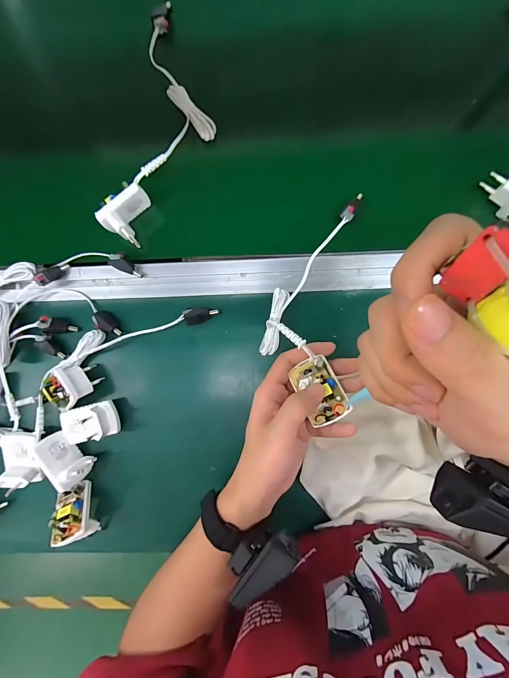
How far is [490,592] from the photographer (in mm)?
205

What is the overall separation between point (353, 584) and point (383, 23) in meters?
0.658

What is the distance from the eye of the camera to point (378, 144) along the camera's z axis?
1.522ft

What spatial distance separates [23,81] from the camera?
58.8cm

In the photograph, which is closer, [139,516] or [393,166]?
[139,516]

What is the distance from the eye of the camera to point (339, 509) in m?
0.319

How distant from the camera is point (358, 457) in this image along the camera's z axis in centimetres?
29.5

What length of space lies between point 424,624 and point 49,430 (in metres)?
0.396

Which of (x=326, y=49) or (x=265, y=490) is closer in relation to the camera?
(x=265, y=490)

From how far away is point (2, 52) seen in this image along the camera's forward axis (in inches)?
21.81

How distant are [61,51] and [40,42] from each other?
0.038 m

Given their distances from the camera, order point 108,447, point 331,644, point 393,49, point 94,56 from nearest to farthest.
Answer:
point 331,644, point 108,447, point 393,49, point 94,56

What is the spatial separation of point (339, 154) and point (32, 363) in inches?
20.98

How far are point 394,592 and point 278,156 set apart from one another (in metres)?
0.560

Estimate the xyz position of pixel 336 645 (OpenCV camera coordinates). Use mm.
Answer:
(65, 243, 231)

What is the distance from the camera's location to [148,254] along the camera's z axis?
418 mm

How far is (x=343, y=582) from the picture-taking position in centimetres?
28.2

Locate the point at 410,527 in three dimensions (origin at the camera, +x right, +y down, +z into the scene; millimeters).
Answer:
(156, 189, 294)

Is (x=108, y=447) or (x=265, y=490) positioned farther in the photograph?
(x=108, y=447)

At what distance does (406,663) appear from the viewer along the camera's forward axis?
0.621 ft

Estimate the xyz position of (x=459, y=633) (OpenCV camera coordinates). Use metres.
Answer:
(0.134, 0.192, 0.188)

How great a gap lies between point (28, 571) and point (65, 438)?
4.946ft

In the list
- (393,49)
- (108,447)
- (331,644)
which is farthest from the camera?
(393,49)
